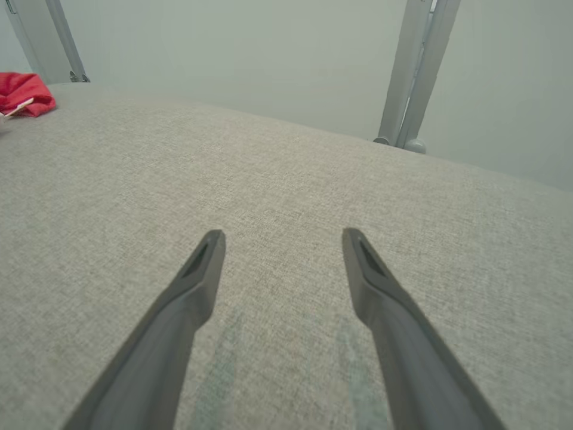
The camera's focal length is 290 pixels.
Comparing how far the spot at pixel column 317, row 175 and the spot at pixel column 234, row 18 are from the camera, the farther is the spot at pixel column 234, row 18.
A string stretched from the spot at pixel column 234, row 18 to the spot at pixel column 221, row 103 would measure 19.2 centimetres.
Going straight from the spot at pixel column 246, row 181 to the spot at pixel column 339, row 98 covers 44.0 centimetres.
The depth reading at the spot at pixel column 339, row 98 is 58.3 centimetres.
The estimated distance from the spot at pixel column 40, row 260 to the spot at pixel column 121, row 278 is 5.4 centimetres.
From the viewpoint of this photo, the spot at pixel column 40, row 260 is 15.5 centimetres away.
